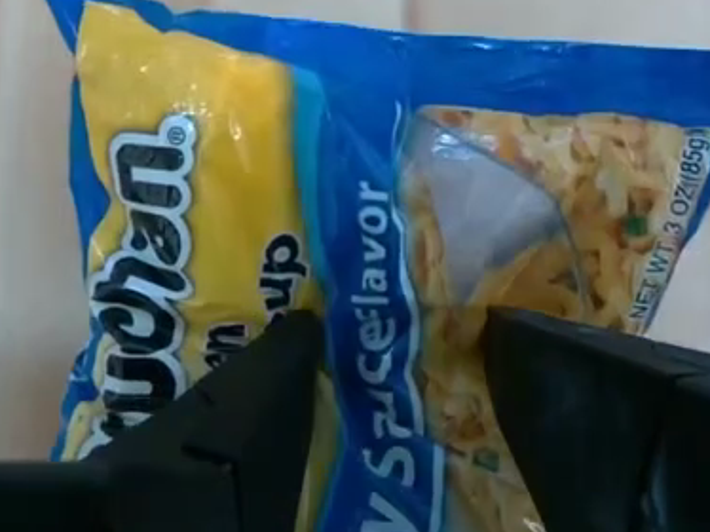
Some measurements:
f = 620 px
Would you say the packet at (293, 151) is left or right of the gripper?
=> Left.
